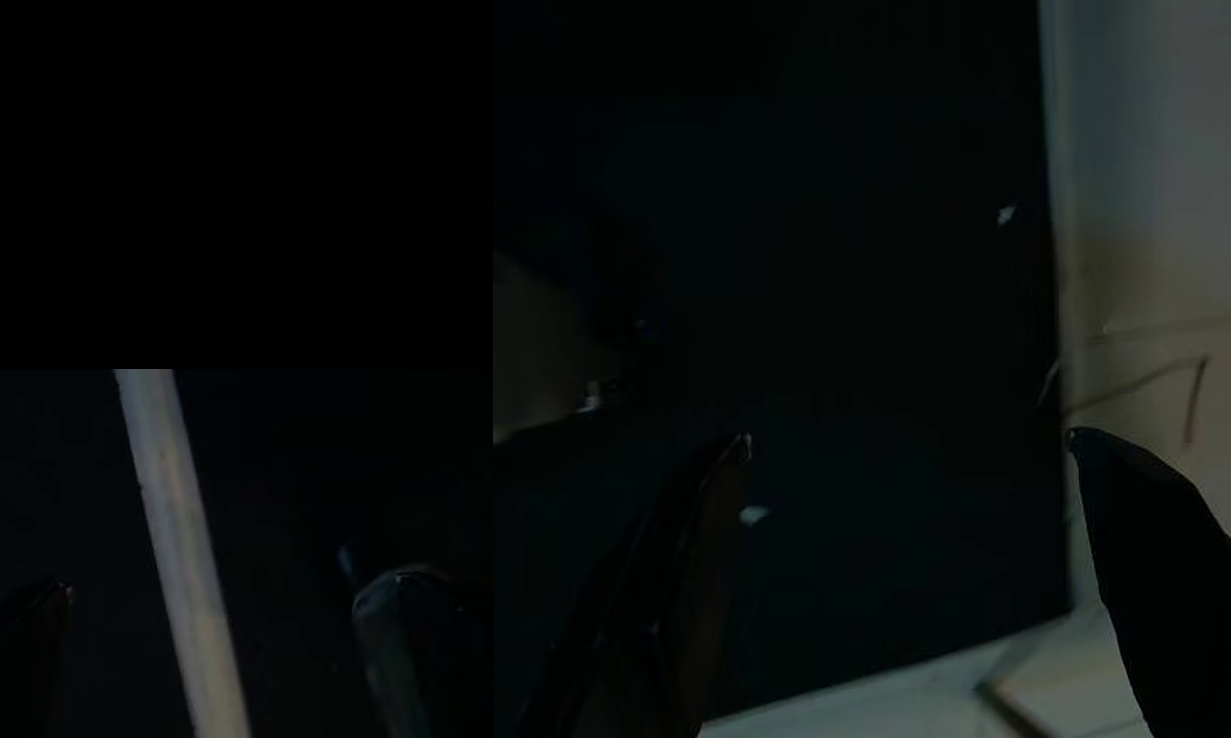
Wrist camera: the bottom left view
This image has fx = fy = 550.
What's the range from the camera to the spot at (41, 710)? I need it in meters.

0.086 m

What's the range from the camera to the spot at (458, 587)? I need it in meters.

0.093 m

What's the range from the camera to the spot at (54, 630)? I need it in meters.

0.092 m

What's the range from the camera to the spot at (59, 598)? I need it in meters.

0.094 m

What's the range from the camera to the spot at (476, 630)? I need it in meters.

0.085 m

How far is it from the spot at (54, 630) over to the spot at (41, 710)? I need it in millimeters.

13 mm

